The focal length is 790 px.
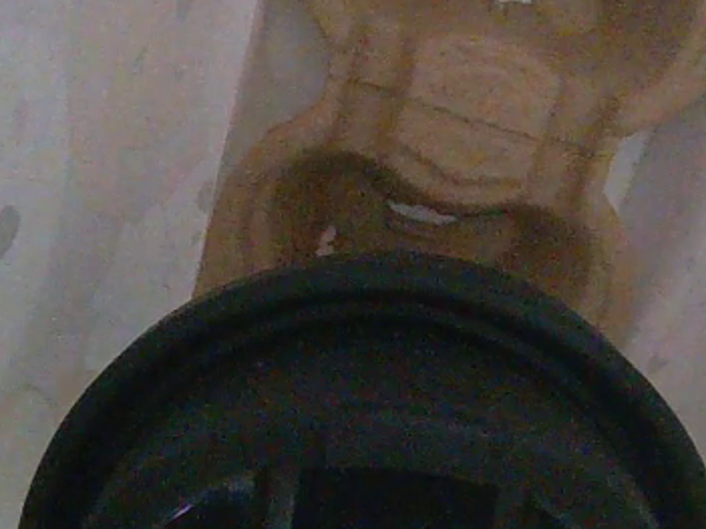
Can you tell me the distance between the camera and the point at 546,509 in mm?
75

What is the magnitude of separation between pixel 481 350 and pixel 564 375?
0.010m

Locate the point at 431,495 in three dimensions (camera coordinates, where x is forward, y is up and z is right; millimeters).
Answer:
(77, -23, 8)

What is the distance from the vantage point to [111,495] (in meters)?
0.078

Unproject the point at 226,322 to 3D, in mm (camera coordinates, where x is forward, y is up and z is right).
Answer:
(91, -7, -15)

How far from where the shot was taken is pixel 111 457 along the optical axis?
0.094 metres

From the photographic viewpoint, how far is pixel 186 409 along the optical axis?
8.4cm

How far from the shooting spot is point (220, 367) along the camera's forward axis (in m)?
0.091

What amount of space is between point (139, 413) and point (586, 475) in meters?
0.051

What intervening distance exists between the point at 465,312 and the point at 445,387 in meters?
0.013

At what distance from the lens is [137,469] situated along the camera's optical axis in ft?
0.253

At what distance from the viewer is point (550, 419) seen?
0.082m

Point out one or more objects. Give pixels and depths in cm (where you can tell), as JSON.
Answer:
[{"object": "brown moulded-pulp carrier", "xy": [489, 73]}, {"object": "takeout coffee", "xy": [379, 395], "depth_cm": 7.8}]

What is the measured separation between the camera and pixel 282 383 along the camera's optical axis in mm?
82
